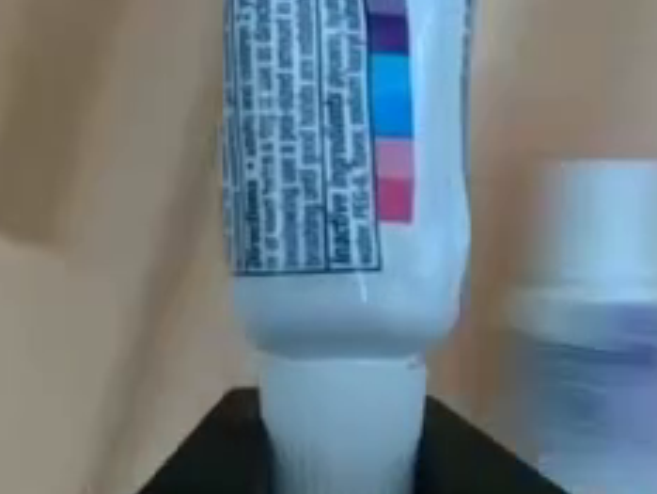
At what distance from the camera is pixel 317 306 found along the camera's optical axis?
0.084m

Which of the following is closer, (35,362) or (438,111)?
(438,111)

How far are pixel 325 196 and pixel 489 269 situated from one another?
0.083 m

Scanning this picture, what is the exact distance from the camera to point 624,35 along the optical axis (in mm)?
158

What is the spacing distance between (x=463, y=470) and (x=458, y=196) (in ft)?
0.084

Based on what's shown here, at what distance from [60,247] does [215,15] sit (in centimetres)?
5.0

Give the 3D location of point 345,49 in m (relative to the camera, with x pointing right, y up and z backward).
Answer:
(0.001, 0.018, -0.085)

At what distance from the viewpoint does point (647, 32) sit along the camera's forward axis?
6.20 inches

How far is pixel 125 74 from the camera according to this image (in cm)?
16.2

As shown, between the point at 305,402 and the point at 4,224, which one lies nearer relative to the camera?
the point at 305,402

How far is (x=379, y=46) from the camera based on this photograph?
86mm

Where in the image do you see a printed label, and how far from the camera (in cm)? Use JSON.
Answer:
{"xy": [314, 71], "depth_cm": 8.5}

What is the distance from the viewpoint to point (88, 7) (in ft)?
0.531

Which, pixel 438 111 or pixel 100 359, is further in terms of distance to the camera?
pixel 100 359

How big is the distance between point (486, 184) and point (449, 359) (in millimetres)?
31

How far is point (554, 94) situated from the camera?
0.159 metres

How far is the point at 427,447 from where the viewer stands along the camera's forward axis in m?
0.090

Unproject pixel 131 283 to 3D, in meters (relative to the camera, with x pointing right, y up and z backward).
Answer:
(-0.036, -0.007, -0.165)
